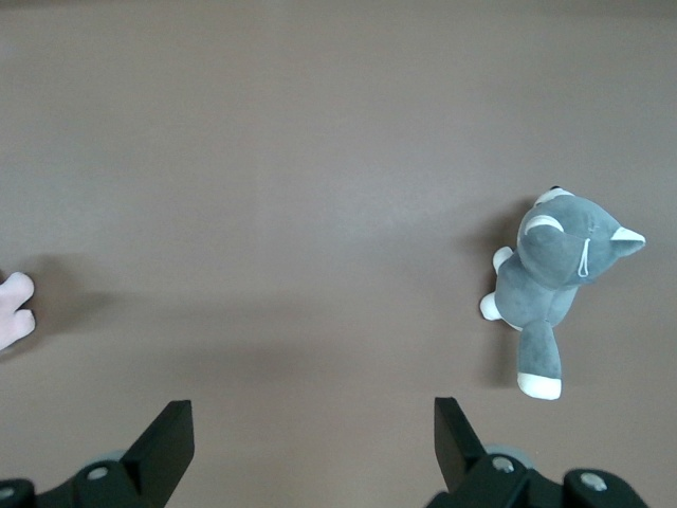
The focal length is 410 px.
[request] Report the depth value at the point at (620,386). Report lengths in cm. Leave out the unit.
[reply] 63.2
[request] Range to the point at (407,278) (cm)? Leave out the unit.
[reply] 61.9
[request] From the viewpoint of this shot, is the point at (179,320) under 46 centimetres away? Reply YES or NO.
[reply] NO
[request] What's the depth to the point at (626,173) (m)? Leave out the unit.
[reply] 0.621
